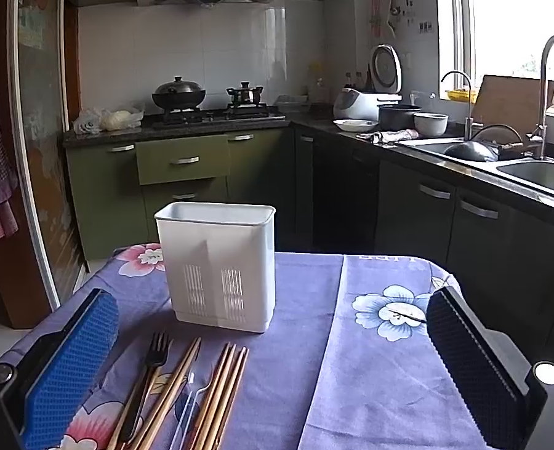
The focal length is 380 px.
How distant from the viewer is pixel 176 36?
2.186 meters

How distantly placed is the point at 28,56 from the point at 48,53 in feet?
1.088

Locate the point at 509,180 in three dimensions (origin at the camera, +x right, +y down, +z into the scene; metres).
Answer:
(0.587, -0.099, 0.825)

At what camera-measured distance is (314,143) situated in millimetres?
1824

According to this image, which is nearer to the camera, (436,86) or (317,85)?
(436,86)

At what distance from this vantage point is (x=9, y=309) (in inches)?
56.59

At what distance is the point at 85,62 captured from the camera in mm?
2055

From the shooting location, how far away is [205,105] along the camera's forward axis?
2.398m

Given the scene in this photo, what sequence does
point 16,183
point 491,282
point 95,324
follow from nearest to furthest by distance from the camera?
point 95,324 → point 491,282 → point 16,183

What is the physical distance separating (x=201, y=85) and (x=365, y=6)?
1185 millimetres

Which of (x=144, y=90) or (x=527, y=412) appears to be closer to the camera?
(x=527, y=412)

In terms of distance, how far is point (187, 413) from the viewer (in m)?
0.353

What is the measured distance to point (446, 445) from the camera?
0.965 feet

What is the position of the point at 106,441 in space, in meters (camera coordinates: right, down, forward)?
(-0.166, 0.221, 0.308)

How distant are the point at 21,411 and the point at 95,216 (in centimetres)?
208.8

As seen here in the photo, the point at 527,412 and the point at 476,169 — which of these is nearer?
the point at 527,412

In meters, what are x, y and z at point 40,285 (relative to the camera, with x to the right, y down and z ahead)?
(-1.018, 0.285, 1.408)

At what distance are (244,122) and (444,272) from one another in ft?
5.182

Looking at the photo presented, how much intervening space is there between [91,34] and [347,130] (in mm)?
1748

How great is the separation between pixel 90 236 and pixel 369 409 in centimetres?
198.2

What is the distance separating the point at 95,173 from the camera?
1831mm

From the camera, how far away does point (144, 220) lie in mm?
2014

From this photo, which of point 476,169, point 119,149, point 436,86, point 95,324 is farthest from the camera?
point 119,149
